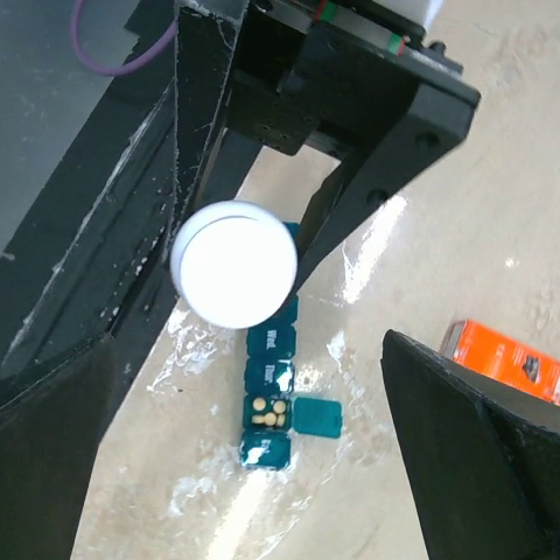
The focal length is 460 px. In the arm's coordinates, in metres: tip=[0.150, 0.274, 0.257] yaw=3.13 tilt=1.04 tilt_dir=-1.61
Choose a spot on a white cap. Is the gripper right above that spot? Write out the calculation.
White cap: pixel (233, 257)
Where the gripper would land: (235, 353)
Error right in the image: about -0.004 m
Error up in the image: about 0.029 m
Image right, in the arm's axes = (cos(yaw), sin(yaw)) = (cos(3.13), sin(3.13)) = (-1.000, 0.012)
Image up, in the arm's axes = (-sin(yaw), cos(yaw)) = (-0.012, -1.000)
Move = error right * image right + error up * image up = -0.004 * (-1.000, 0.012) + 0.029 * (-0.012, -1.000) = (0.004, -0.029) m
Goal = tip + move = (0.150, 0.274) + (0.004, -0.029) = (0.154, 0.245) m
Distance to move = sqrt(0.004^2 + (-0.029)^2) = 0.029 m
Lined up (within 0.02 m)? 0.029 >= 0.02, so no
